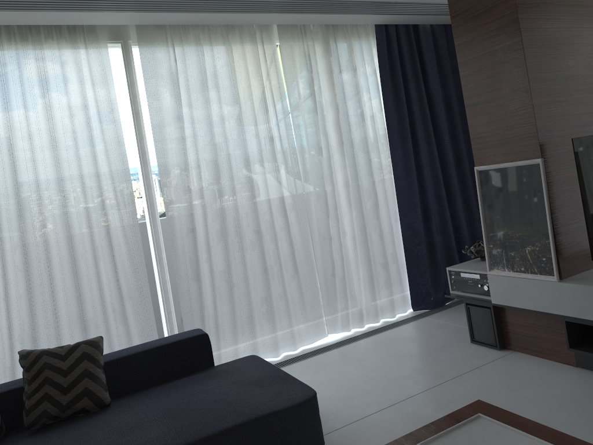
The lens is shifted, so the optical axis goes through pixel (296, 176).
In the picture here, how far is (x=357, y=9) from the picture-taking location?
3999mm

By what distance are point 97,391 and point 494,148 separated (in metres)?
2.64

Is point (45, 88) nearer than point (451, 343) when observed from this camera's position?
Yes

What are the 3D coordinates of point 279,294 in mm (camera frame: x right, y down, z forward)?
(-132, 910, 3953)

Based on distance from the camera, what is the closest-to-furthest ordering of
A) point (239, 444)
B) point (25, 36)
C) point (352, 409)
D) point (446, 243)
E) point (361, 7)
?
point (239, 444)
point (352, 409)
point (25, 36)
point (361, 7)
point (446, 243)

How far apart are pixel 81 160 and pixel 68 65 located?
0.65 m

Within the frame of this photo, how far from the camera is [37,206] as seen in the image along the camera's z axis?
129 inches

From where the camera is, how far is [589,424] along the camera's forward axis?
91.4 inches

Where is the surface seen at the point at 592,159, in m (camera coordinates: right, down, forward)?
(1.63, -0.09, 2.82)

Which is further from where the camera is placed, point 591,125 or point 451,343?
point 451,343

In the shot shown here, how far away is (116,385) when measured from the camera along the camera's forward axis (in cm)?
280

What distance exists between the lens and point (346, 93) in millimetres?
4429

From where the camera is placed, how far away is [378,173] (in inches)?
176

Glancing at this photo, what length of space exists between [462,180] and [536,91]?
2.03 meters

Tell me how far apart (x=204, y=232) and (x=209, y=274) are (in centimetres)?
31

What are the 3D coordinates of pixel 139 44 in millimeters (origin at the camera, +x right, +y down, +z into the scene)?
(-1108, -929, 3606)

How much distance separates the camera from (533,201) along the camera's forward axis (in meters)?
2.99

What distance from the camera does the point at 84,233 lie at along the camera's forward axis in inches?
134

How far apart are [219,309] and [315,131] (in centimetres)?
157

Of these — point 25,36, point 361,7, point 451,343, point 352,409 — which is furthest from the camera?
point 361,7

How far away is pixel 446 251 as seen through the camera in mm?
4729

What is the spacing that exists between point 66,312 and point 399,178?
2.84 meters
